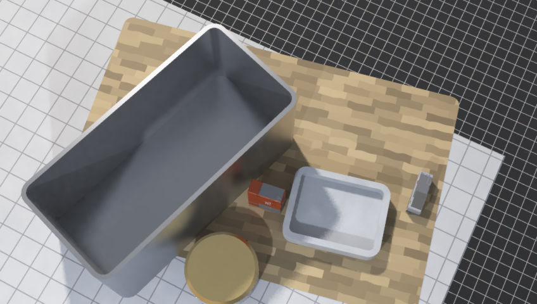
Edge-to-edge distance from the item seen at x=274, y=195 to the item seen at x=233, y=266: 4.6 cm
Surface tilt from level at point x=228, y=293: 0 deg
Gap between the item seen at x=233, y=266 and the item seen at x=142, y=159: 1.1 cm
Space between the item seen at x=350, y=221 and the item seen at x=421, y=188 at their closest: 2.3 cm
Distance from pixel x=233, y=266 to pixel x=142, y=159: 18.3 cm
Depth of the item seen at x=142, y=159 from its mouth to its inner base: 12.7 cm
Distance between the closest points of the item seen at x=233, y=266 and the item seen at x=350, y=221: 4.2 cm
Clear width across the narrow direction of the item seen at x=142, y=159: 12.8 cm
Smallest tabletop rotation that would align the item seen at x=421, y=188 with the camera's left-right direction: 68 deg
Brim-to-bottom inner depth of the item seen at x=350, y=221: 1.3 cm
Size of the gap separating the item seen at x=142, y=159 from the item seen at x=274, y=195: 0.8 cm
